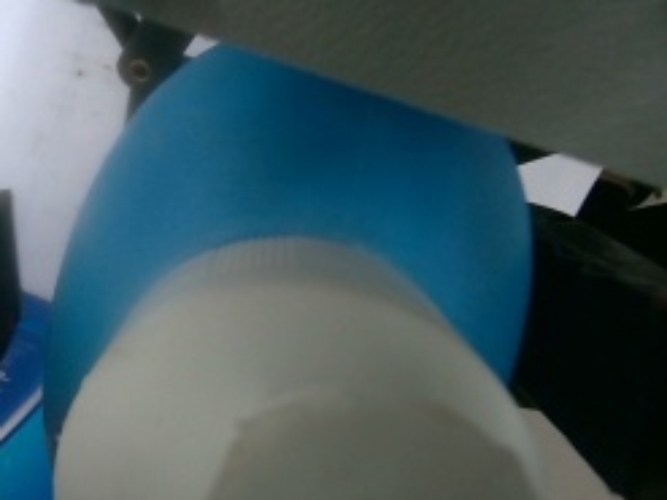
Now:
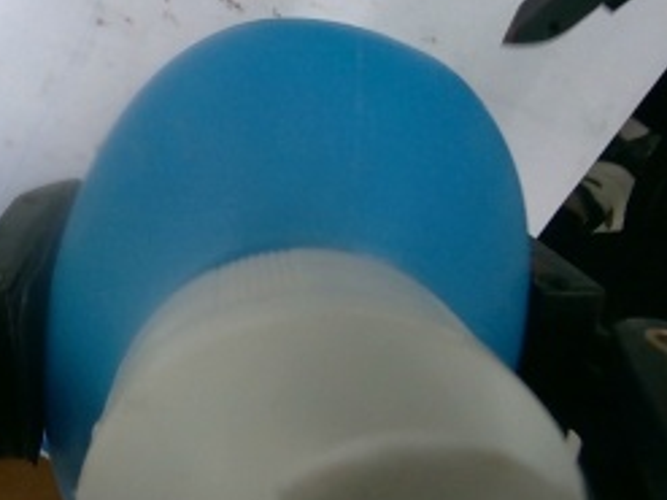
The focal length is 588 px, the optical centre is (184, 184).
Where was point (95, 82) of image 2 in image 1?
[84, 133]
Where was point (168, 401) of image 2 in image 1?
on the gripper
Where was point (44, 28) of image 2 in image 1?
[26, 87]
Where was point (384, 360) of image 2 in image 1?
on the gripper
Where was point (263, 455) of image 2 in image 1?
on the gripper
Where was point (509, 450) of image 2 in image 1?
on the gripper
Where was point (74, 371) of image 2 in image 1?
on the gripper
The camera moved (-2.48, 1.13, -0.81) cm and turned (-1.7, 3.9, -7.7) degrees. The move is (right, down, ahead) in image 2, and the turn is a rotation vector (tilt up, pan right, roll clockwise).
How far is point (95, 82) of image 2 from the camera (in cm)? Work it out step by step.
Same point in image 1: (84, 133)
Lens distortion: small
Without the rotation = (84, 133) rotated by (1.7, -3.9, 7.7) degrees = (51, 99)
Parallax in x = 51 - 95 = -44 px
Pixels from centre = 51 - 184 = -133 px
Depth = (focal length * move right - pixels from centre * move ahead) / parallax = (588 * (-2.48) - (-133) * (-0.81)) / (-44) = (-1458.24 - 107.73) / (-44) = -1565.97 / (-44) = 35.6 cm
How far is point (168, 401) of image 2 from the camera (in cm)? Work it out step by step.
Same point in image 1: it moves with the camera, so can't triangulate
Depth ~ 4.8 cm
